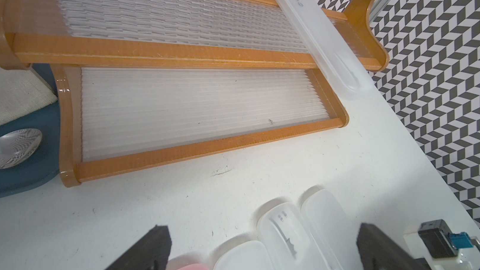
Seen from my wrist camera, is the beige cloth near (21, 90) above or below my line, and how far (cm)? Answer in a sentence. On the wrist cam picture, the beige cloth near (21, 90) is away from where the fingers aim, vertically, by 0.4cm up.
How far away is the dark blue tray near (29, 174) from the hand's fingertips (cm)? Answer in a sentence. From the end effector fingertips to the dark blue tray near (29, 174) it is 28.2cm.
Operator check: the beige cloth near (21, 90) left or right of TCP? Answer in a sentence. In this image, the beige cloth near (21, 90) sits on the gripper's left.
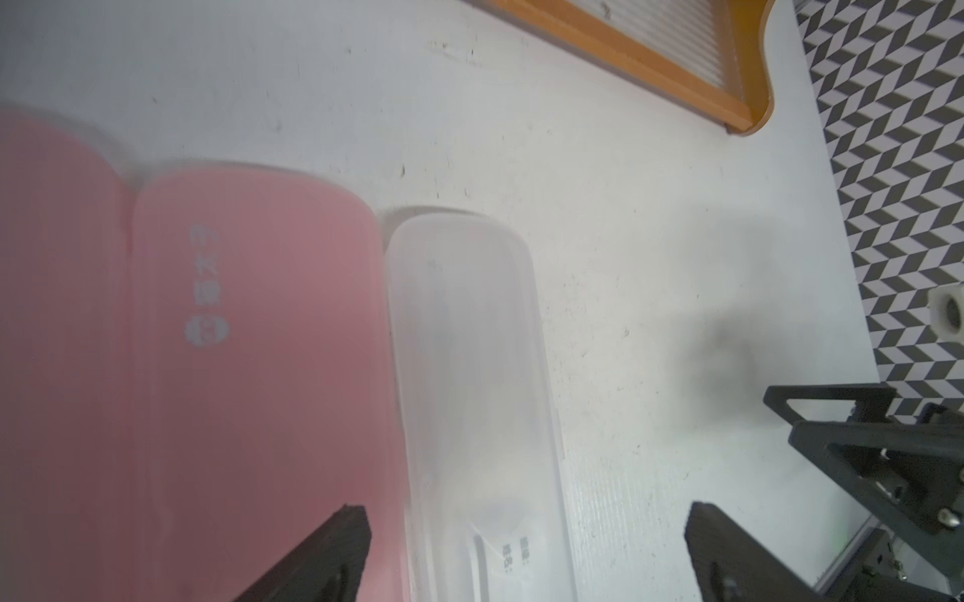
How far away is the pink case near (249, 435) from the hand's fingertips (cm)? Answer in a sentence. From the end effector fingertips to the pink case near (249, 435) it is 9.8cm.
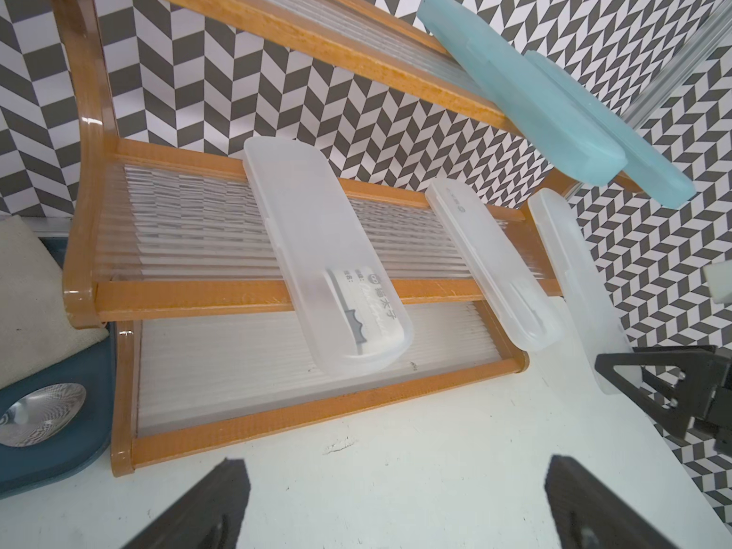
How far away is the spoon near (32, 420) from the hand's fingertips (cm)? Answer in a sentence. From the end effector fingertips to the spoon near (32, 420) it is 29.4cm.
